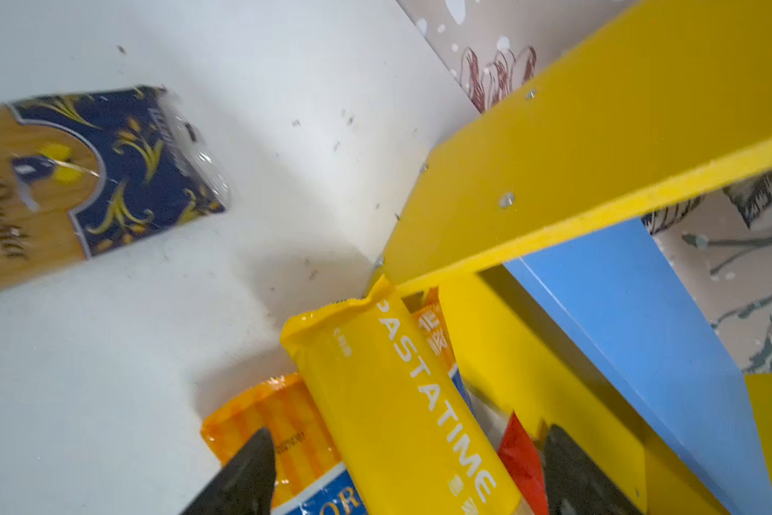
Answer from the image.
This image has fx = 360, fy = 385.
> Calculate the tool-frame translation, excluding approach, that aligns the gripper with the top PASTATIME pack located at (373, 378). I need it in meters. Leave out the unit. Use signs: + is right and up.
[-0.017, -0.069]
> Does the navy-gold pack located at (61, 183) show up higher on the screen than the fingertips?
yes
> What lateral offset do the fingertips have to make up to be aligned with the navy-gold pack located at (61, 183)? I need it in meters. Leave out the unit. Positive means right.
-0.163
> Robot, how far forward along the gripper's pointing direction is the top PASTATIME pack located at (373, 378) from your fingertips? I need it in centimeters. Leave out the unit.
8.6
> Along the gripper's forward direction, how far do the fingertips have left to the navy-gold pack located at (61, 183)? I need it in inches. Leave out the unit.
4.1
